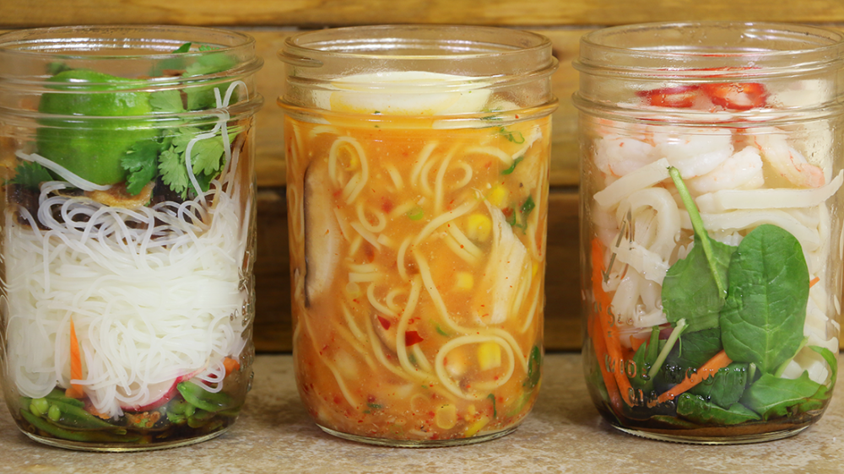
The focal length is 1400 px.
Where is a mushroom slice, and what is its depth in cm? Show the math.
Location: (320, 233)
Opposite edges: (318, 160), (318, 297)
Size in the image = 297 - 160 = 137 px
Actual size ≈ 4.1 cm
Distance = focal length × actual size / size in the image = 1400 × 4.1 / 137 = 41.9 cm
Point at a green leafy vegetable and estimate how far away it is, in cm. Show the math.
Location: (695, 273)
Opposite edges: (675, 169), (695, 331)
Size in the image = √((695 - 675)² + (331 - 169)²) = 163 px
Actual size ≈ 4.8 cm
Distance = focal length × actual size / size in the image = 1400 × 4.8 / 163 = 41.2 cm
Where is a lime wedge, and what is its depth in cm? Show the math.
Location: (92, 133)
Opposite edges: (60, 72), (125, 179)
Size in the image = √((125 - 60)² + (179 - 72)²) = 125 px
Actual size ≈ 3.6 cm
Distance = focal length × actual size / size in the image = 1400 × 3.6 / 125 = 40.3 cm
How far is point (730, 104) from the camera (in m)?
0.412
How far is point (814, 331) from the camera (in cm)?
42.5
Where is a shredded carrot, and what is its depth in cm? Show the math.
Location: (605, 325)
Opposite edges: (592, 240), (627, 404)
Size in the image = √((627 - 592)² + (404 - 240)²) = 168 px
Actual size ≈ 5.2 cm
Distance = focal length × actual size / size in the image = 1400 × 5.2 / 168 = 43.3 cm
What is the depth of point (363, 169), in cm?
41.3
